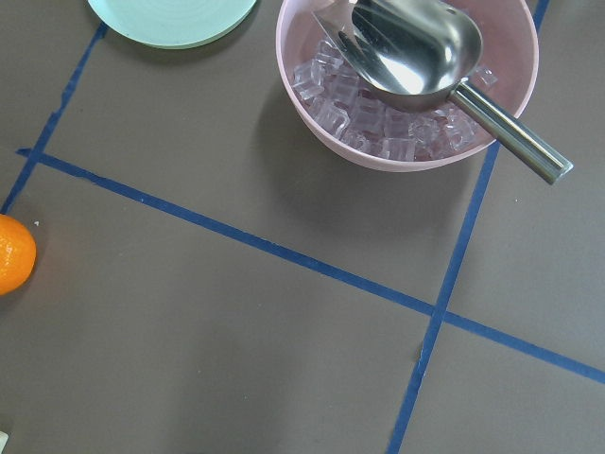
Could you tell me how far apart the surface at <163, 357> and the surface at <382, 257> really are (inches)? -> about 8.4 inches
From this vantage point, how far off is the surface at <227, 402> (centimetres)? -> about 37.6 centimetres
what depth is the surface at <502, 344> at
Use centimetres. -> about 38.6 centimetres
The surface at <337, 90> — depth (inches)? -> about 14.7 inches
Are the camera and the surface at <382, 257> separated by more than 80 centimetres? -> no
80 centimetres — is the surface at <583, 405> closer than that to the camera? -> yes
